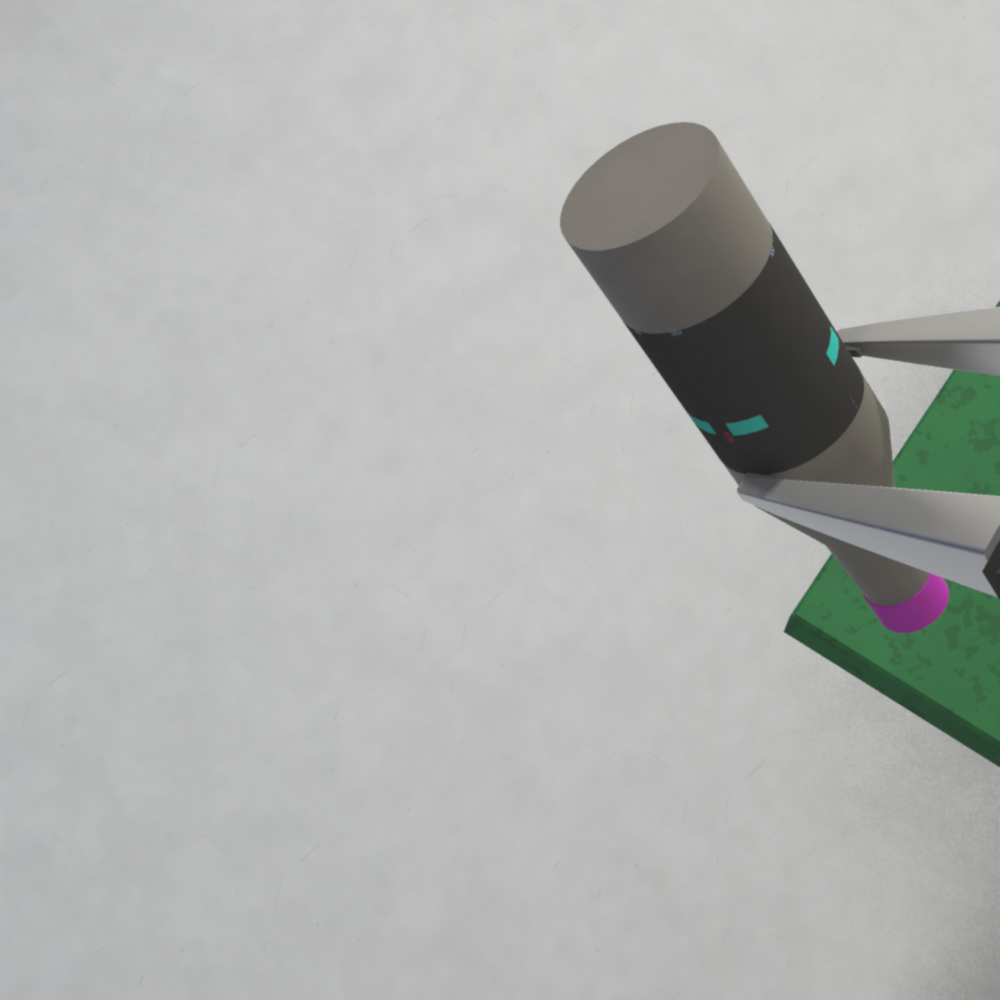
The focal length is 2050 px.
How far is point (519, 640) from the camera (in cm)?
193.6
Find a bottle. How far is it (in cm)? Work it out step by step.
Position in the image: (739, 335)
Edge pixels: (615, 146), (822, 481)
Size in the image = sqrt((822 - 615)^2 + (481 - 146)^2) = 394 px
Actual size: about 14.0 cm
Depth = focal length * actual size / size in the image = 2050 * 14.0 / 394 = 72.8 cm
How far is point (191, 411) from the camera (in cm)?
202.6
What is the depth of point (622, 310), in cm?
69.1
